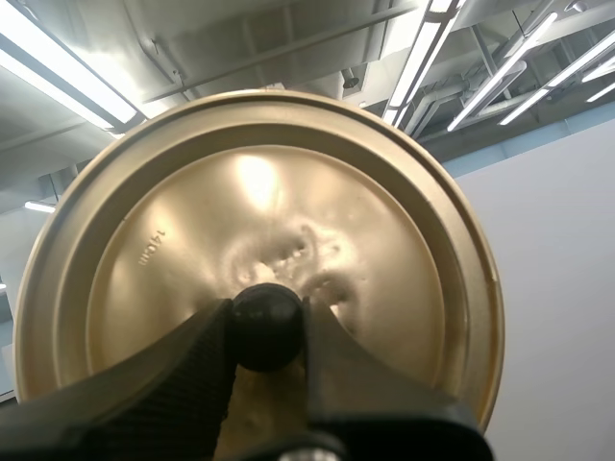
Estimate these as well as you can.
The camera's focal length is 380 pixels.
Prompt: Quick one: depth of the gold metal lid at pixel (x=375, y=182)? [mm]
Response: Roughly 150 mm.

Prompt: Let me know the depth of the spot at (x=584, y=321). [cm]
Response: Roughly 55.6 cm.

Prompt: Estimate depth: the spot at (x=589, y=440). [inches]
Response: Roughly 21.5 in.

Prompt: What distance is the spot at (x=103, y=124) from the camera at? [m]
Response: Roughly 2.264 m.

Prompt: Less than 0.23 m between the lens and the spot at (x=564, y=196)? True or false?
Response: False.

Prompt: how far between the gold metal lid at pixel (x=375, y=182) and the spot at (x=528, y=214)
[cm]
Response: Roughly 51.9 cm.

